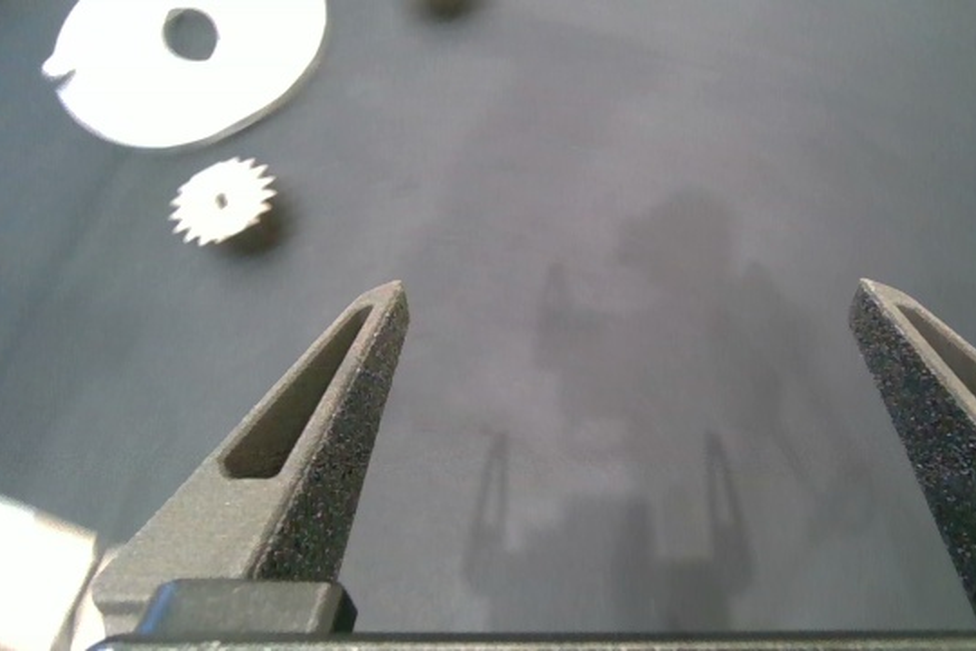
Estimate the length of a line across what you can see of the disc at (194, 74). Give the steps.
Physical size ≈ 15.4 cm
Edge pixels: (42, 74), (306, 74)
Apparent size = 306 - 42 = 264 px
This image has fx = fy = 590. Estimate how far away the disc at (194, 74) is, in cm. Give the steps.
Depth = focal length · physical size / apparent size = 590 · 15.4 / 264 = 34.4 cm
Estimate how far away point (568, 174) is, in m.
0.31
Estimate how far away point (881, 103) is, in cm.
32.0
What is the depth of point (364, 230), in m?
0.31
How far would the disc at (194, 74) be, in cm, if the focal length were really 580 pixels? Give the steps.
Depth = focal length · physical size / apparent size = 580 · 15.4 / 264 = 33.8 cm
